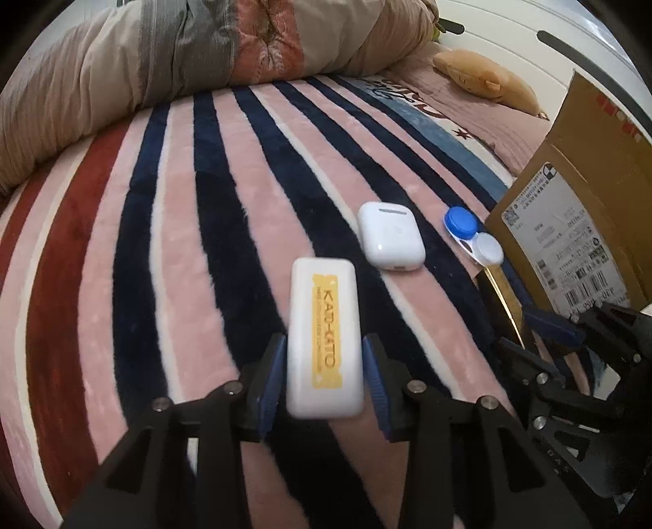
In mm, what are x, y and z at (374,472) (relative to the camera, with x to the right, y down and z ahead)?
(24, 96, 92)

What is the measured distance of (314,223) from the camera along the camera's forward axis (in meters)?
0.168

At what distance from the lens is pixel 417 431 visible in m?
0.057

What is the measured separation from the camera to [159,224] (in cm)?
15.0

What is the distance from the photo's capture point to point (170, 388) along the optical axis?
9.8 cm

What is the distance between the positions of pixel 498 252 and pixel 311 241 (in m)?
0.149

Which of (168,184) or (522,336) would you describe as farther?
(168,184)

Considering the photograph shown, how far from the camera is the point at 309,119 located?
0.867ft

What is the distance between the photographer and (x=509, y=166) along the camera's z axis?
0.280 meters

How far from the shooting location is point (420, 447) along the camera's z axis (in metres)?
0.050

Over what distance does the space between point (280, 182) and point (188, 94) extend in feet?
1.033

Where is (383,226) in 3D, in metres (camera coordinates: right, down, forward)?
(0.037, -0.032, 0.156)

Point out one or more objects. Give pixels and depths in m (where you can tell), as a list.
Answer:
- tan plush toy [485,77]
- white earbud case [390,236]: 0.153 m
- rolled quilt [183,61]
- yellow label [324,337]: 0.111 m
- striped blanket [163,204]: 0.161 m

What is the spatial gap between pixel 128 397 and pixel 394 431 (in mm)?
128

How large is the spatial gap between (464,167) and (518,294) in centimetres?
18.3

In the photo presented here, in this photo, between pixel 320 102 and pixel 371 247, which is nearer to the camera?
pixel 371 247

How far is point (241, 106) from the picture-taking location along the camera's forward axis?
0.902 feet

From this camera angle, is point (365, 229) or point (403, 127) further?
point (403, 127)
